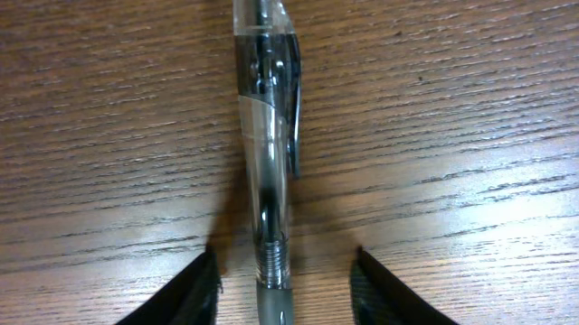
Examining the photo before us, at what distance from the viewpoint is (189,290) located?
6.9 centimetres

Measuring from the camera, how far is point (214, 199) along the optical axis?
0.087m

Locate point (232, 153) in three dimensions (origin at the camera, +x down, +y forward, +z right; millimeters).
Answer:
(-3, 81, -16)

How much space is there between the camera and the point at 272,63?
6.6cm

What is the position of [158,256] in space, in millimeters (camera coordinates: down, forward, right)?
(30, 95, -43)

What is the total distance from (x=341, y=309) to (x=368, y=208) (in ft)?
0.138

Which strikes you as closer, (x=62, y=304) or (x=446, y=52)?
(x=446, y=52)

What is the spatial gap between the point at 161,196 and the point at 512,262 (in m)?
0.113

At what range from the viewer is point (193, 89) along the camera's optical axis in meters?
0.075

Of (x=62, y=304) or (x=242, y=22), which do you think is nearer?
(x=242, y=22)

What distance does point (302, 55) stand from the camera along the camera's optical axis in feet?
0.233

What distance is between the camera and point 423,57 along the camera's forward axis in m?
0.071

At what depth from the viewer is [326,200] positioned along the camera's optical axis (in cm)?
8.7

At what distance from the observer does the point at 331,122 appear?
7.8cm

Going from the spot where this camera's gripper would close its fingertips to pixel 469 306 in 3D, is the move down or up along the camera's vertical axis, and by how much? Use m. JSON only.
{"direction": "down", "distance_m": 0.017}

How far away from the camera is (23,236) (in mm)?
93

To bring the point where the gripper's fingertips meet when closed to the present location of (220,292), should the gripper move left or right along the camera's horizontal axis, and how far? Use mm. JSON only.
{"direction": "left", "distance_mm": 23}

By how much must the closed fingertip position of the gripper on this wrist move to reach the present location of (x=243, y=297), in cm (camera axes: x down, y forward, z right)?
(1.3, 0.6, -1.5)

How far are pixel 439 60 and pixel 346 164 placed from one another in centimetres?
3.5

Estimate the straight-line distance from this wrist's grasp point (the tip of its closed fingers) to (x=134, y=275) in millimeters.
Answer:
52

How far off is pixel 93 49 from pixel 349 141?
0.068 meters

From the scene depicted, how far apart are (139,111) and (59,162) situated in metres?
0.030

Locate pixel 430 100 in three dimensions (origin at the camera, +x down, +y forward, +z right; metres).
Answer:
(-0.016, 0.076, 0.036)
